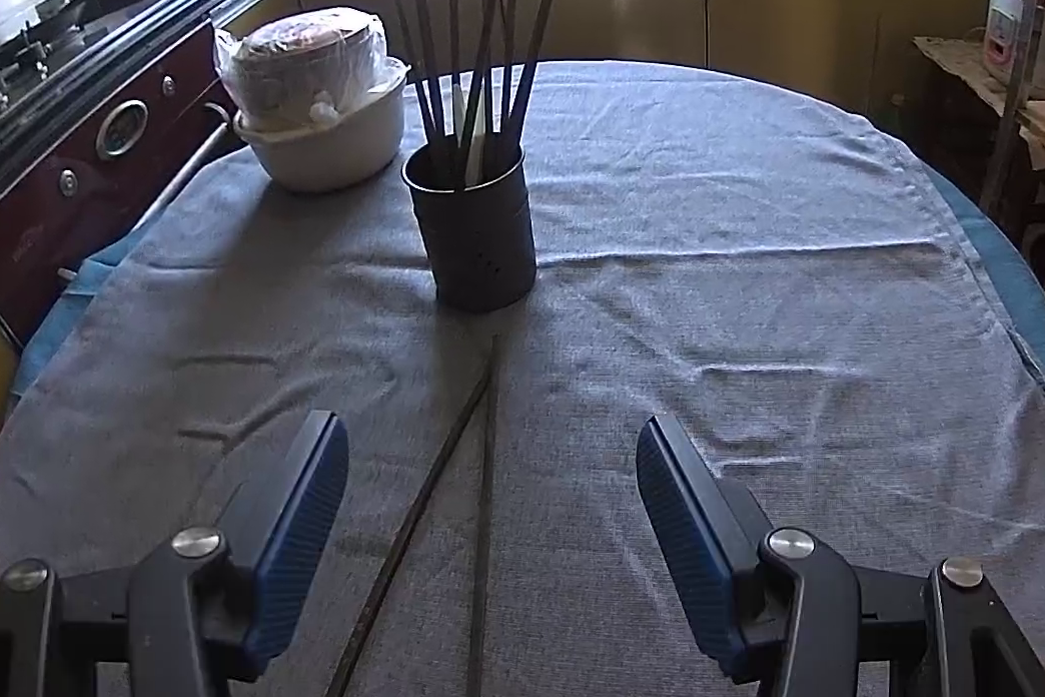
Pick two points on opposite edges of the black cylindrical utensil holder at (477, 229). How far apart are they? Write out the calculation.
True size: about 7.2 cm
Edge pixels: (422, 233), (530, 219)
Size in pixels = sqrt((530 - 422)^2 + (233 - 219)^2) = 109 px
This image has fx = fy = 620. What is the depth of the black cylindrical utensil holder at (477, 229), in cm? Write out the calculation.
Depth = focal length * true size / size in pixels = 620 * 7.2 / 109 = 41.0 cm
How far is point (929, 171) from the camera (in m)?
0.48
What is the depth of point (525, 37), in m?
1.23
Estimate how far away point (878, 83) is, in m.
1.18
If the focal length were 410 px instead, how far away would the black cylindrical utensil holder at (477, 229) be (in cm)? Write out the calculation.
Depth = focal length * true size / size in pixels = 410 * 7.2 / 109 = 27.1 cm
